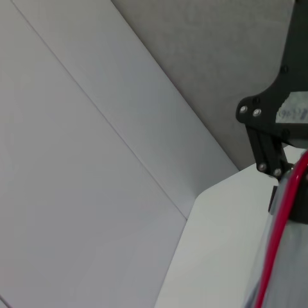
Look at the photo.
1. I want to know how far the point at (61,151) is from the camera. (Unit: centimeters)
57.0
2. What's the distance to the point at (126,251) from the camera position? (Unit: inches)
23.2
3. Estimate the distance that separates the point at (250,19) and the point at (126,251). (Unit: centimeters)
56.9
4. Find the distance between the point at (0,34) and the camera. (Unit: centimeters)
57.8
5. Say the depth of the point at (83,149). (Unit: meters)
0.611
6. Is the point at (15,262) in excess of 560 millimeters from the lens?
no
